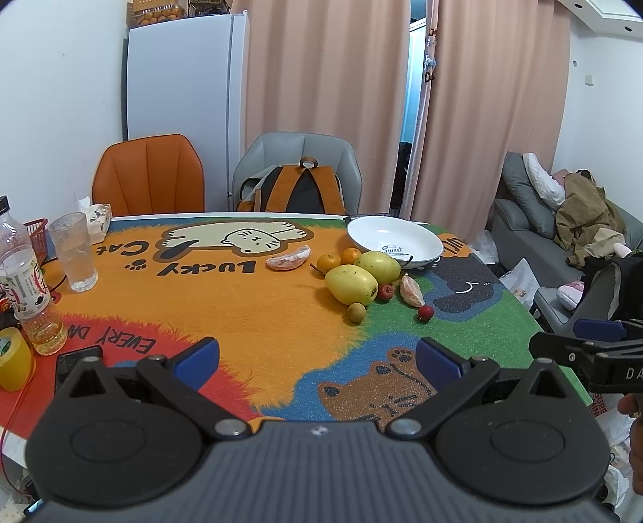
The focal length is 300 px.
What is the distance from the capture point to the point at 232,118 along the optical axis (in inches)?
43.93

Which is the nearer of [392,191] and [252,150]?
[252,150]

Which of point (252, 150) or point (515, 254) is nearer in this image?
point (252, 150)

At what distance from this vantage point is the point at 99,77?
0.733m

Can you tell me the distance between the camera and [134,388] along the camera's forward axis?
7.6 centimetres

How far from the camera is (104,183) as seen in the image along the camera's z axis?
898mm

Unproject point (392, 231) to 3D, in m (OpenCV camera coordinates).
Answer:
(0.167, -0.084, 0.665)

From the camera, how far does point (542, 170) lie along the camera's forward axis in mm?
1732

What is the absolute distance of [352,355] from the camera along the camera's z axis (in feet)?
1.214

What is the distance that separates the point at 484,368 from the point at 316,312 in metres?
0.358

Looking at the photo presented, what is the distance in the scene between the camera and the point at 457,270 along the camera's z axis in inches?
22.93

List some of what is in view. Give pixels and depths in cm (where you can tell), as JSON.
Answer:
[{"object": "phone", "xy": [74, 359]}, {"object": "tissue pack", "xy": [98, 215], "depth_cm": 55.9}, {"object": "white bowl", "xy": [396, 241], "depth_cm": 64.6}, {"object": "yellow tape roll", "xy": [12, 357]}, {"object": "glass", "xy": [74, 251]}, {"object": "drink bottle", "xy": [28, 281]}]

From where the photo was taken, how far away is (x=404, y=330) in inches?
16.44

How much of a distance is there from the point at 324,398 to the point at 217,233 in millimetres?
448

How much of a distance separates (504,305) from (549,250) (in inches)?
63.13

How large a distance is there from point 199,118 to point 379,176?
3.764 ft

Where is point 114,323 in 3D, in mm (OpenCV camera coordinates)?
(-302, 81, 362)

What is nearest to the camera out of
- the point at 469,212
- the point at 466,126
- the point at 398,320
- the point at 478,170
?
the point at 398,320
